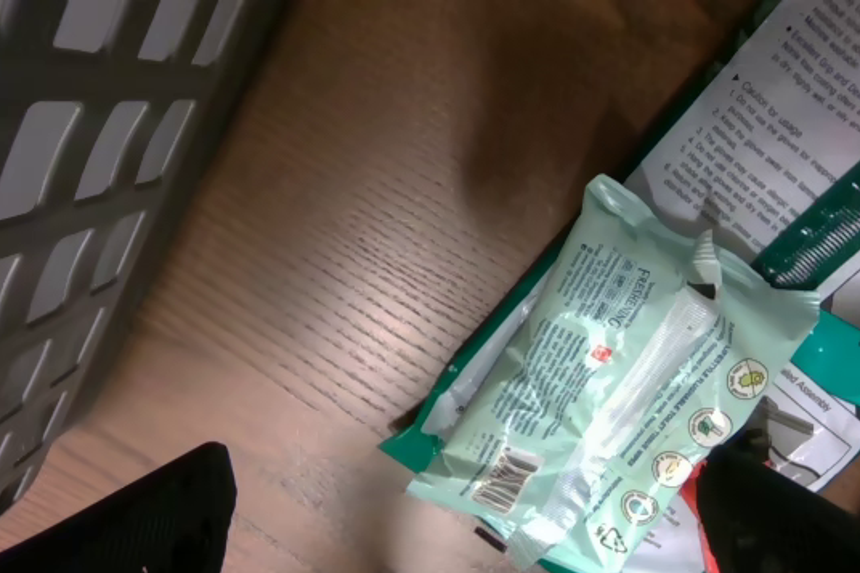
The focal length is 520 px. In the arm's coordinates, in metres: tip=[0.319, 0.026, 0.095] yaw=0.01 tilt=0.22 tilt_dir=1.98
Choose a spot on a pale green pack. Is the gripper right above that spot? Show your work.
Pale green pack: at (637, 366)
Where the gripper would land: (483, 309)
Gap right in the picture ≈ 0.050 m
Gap up in the picture ≈ -0.006 m
Picture right, in the arm's axes = (cos(yaw), sin(yaw)) = (cos(0.01), sin(0.01)) = (1.000, 0.010)
Picture up, in the arm's axes = (-sin(yaw), cos(yaw)) = (-0.010, 1.000)
Move = gap right × picture right + gap up × picture up = 0.050 × (1.000, 0.010) + (-0.006) × (-0.010, 1.000) = (0.050, -0.005) m
New position = tip + move = (0.319, 0.026) + (0.050, -0.005) = (0.369, 0.021) m
Length of the move = √(0.050² + (-0.005)²) = 0.050 m
Lined up (within 0.02 m)? 0.050 ≥ 0.02, so no
